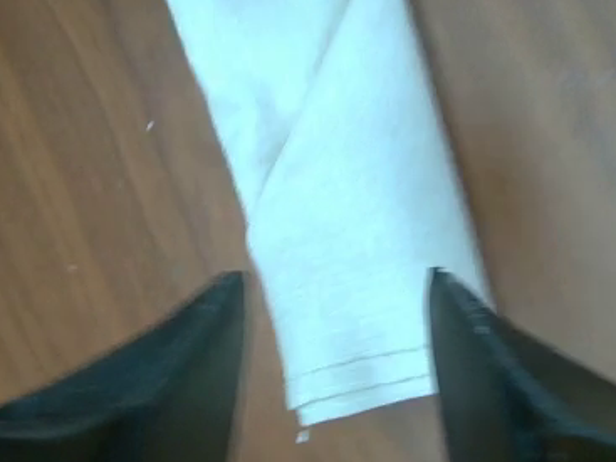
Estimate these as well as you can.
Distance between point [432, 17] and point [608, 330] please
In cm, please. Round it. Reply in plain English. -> Between point [432, 17] and point [608, 330], the distance is 14 cm.
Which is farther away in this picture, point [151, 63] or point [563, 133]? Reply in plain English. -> Of point [151, 63] and point [563, 133], the more distant from the viewpoint is point [151, 63].
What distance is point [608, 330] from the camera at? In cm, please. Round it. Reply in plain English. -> The distance from the camera to point [608, 330] is 25 cm.
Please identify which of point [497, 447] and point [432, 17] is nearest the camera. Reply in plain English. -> Of point [497, 447] and point [432, 17], the camera is closer to point [497, 447].
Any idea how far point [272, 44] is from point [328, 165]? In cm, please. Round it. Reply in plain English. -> Going straight from point [272, 44] to point [328, 165] covers 5 cm.
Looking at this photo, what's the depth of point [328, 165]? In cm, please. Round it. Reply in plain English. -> Relative to the camera, point [328, 165] sits at a depth of 25 cm.
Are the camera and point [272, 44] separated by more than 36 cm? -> No.
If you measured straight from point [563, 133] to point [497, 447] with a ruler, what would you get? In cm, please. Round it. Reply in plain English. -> The vector from point [563, 133] to point [497, 447] has a length of 18 cm.
